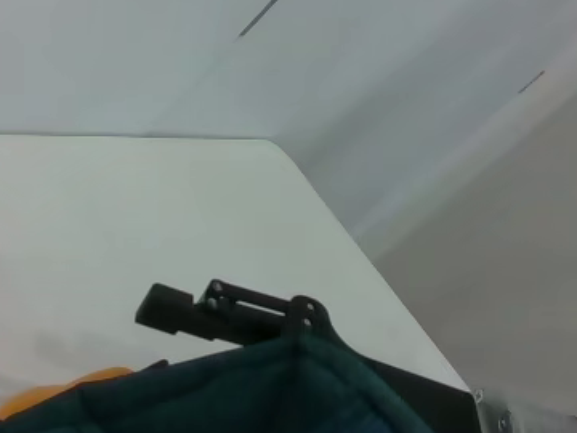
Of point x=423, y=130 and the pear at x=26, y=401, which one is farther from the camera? point x=423, y=130
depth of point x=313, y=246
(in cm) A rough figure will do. 81
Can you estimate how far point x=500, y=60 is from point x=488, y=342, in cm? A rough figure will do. 62
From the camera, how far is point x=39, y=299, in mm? 506
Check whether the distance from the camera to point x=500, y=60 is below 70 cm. No.
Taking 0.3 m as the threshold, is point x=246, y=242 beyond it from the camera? Yes.
